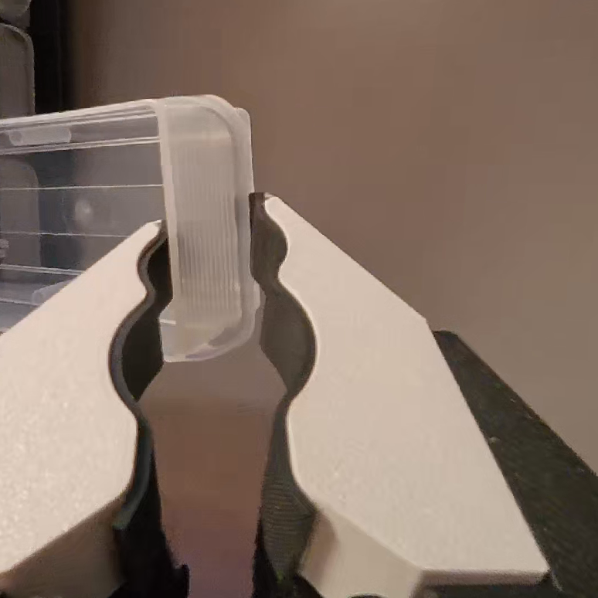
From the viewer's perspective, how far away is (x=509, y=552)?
7.0 centimetres

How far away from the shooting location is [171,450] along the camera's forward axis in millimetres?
334

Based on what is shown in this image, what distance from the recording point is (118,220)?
6.92 inches

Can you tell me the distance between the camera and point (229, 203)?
13.6 centimetres

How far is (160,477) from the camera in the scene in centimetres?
33.6

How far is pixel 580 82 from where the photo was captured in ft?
0.98

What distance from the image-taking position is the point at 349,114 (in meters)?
0.31

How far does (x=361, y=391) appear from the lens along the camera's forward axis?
0.09m
